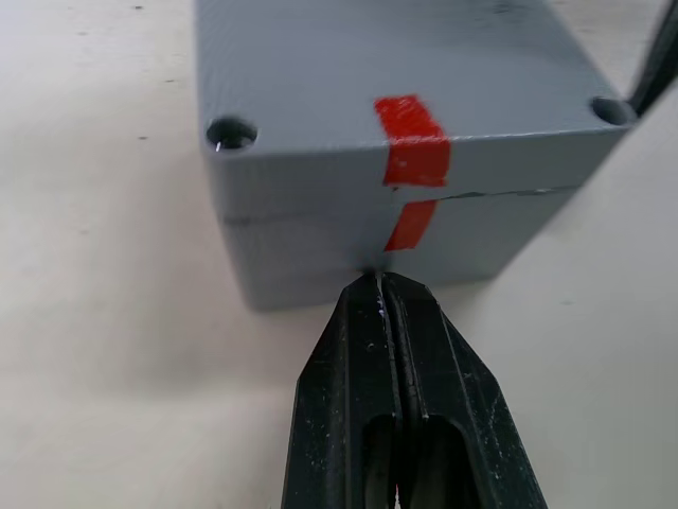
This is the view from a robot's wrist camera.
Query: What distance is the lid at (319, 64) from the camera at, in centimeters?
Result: 7
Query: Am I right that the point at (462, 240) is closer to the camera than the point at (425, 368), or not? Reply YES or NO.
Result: NO
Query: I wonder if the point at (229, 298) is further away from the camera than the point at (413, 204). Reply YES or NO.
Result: YES
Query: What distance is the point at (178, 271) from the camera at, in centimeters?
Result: 11
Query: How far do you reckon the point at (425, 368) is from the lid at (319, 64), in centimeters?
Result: 5
